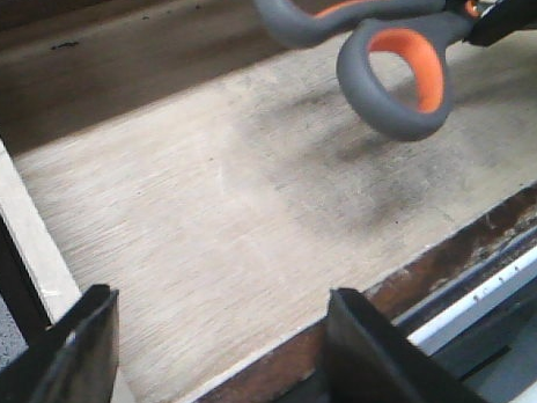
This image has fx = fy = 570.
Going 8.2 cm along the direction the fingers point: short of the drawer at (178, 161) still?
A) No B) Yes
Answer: B) Yes
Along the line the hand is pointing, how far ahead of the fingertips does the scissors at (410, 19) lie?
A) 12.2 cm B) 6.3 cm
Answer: A) 12.2 cm
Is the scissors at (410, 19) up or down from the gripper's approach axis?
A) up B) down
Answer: A) up
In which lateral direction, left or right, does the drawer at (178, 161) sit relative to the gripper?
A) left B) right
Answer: A) left
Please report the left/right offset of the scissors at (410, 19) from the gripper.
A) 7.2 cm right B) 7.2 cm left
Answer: A) 7.2 cm right
